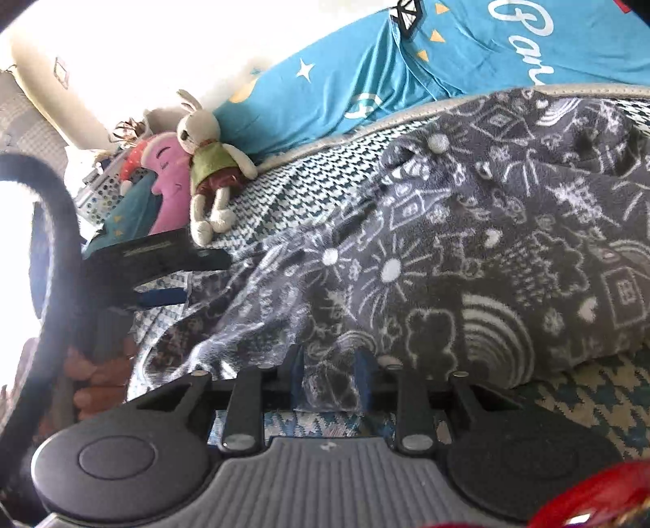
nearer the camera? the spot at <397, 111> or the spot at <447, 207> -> the spot at <447, 207>
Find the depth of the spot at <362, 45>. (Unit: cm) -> 34.4 cm
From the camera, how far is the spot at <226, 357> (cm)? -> 22.1 cm
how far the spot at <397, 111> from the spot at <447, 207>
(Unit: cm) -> 29.2 cm
